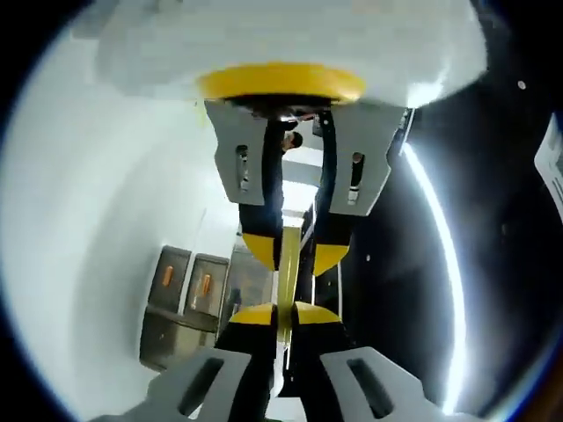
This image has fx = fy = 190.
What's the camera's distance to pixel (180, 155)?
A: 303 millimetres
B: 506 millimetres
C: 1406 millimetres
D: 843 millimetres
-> A: 303 millimetres
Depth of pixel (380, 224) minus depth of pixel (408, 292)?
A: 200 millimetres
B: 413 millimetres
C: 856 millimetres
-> C: 856 millimetres
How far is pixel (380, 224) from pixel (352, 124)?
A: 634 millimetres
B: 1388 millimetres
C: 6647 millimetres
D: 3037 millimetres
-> D: 3037 millimetres
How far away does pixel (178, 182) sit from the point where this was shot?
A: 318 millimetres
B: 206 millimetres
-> A: 318 millimetres
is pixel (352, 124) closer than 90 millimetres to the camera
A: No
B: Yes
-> B: Yes
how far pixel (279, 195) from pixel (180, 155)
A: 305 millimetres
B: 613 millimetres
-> A: 305 millimetres
